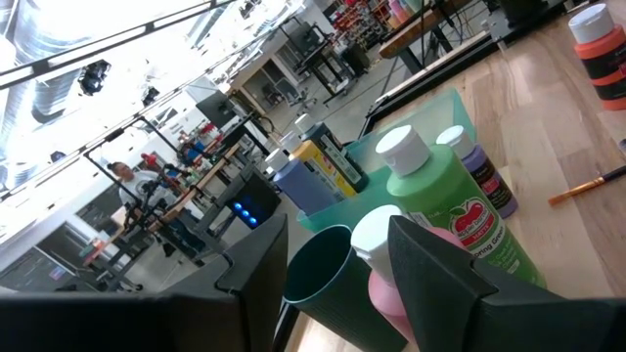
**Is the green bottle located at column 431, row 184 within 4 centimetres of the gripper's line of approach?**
No.

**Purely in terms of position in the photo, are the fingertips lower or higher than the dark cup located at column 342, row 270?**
Higher.

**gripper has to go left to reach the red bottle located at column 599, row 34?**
No.

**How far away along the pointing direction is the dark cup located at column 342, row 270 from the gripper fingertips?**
10.0 centimetres.

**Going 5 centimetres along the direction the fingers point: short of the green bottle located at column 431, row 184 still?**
Yes.

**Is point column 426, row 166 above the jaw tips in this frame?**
Yes.

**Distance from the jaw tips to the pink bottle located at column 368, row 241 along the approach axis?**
1.7 centimetres.

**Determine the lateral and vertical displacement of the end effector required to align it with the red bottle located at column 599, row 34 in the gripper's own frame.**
24.2 centimetres to the right, 8.1 centimetres up.

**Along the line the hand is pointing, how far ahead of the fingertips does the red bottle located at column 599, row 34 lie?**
21.2 centimetres.

